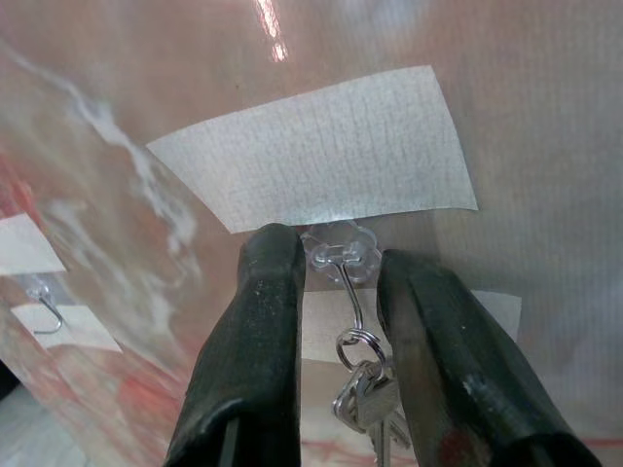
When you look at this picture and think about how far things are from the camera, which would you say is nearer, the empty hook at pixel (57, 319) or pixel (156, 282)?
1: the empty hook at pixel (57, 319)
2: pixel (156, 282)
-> 2
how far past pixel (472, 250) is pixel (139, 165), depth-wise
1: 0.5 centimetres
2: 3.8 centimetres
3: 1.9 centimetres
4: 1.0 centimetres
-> 2
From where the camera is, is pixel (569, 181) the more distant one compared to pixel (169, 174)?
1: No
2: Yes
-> 1
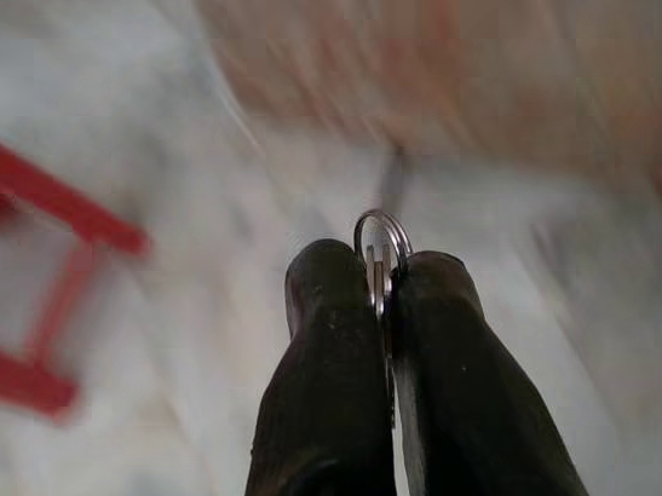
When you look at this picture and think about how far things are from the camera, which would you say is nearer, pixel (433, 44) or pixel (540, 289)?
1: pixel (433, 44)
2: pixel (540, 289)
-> 1
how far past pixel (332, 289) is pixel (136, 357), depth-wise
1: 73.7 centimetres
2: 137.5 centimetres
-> 1
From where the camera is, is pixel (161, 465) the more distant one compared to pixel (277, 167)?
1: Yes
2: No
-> 2
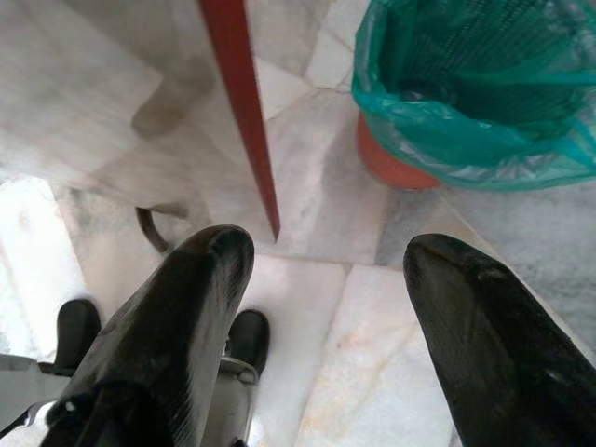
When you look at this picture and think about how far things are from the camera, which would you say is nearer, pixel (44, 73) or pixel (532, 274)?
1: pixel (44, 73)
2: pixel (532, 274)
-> 1
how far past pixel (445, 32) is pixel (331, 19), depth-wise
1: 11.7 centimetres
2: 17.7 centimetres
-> 2
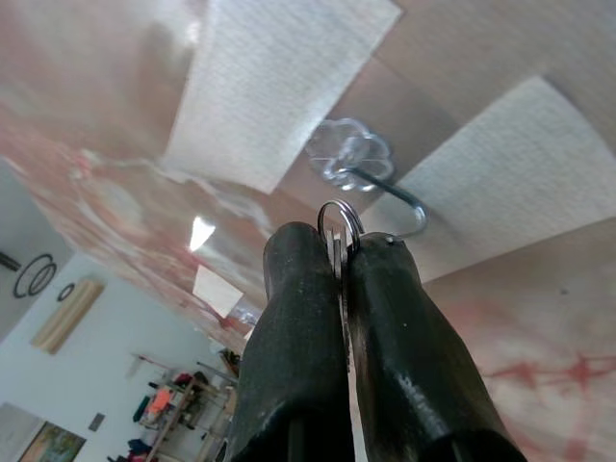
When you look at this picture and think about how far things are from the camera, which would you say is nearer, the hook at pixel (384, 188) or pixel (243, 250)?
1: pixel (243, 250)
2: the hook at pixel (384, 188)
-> 2
